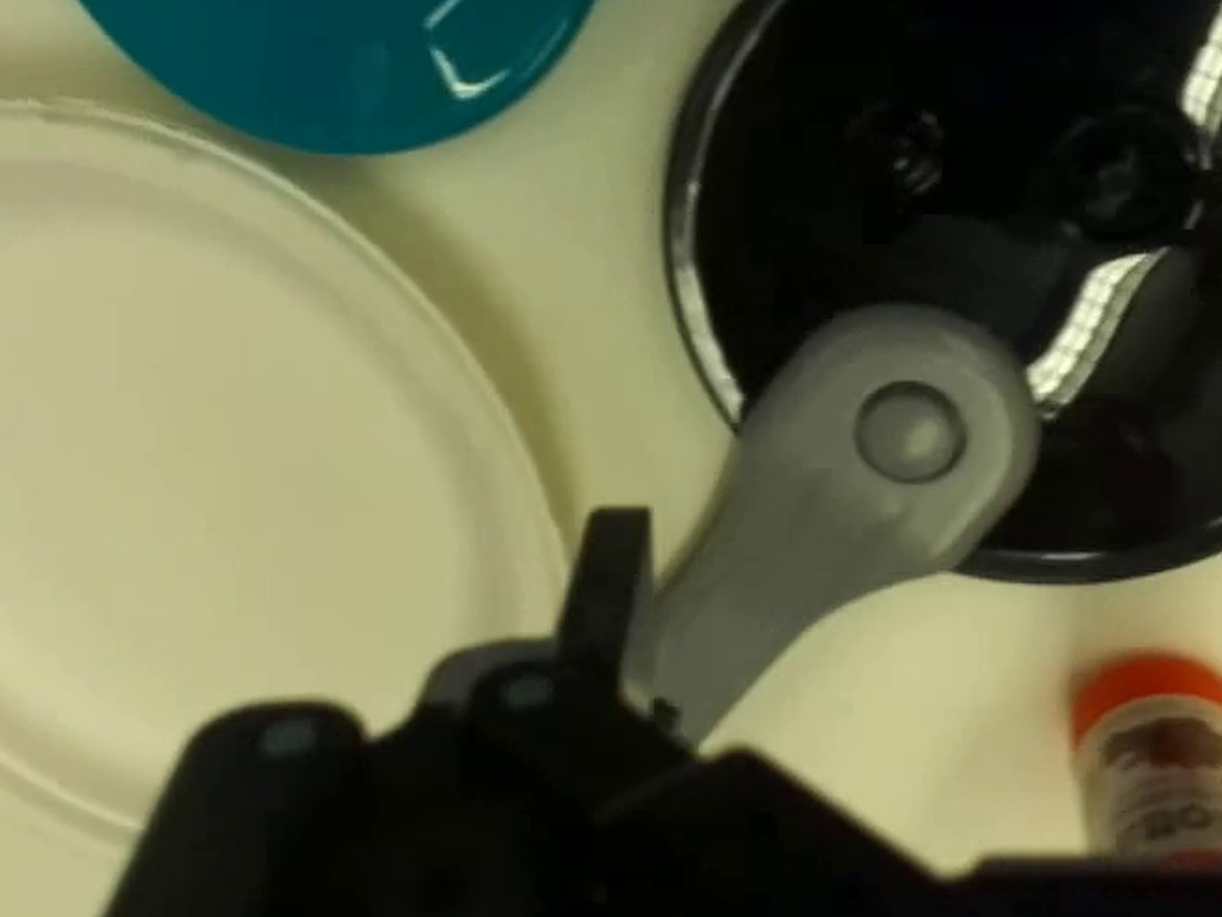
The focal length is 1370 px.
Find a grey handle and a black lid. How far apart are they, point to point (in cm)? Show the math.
Grey handle: at (842, 496), depth: about 22.5 cm
Black lid: at (1042, 202), depth: about 21.2 cm
Offset in the image plane: about 5.6 cm
Depth offset = 22.5 - 21.2 = 1.3 cm
Straight-line distance = sqrt(offset in the image plane^2 + depth offset^2) = sqrt(5.6^2 + 1.3^2) = 5.7 cm
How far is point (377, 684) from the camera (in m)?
0.286
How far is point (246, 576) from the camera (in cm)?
28.2
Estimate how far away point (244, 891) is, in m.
0.091
